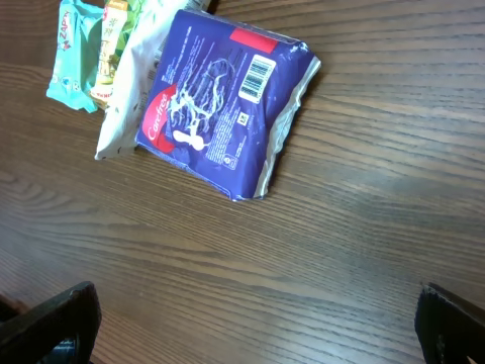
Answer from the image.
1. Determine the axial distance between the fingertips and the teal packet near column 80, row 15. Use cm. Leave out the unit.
32.2
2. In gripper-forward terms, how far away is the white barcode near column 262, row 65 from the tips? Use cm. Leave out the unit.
17.9
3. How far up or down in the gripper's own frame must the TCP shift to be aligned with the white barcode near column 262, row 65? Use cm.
up: 4.9
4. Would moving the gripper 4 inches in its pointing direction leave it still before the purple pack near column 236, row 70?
yes
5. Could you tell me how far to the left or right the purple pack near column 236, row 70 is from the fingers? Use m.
left: 0.015
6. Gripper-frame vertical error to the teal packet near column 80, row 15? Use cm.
up: 8.8
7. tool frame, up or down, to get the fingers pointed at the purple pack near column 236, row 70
up
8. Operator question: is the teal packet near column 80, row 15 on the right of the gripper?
no
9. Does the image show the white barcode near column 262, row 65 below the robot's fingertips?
no
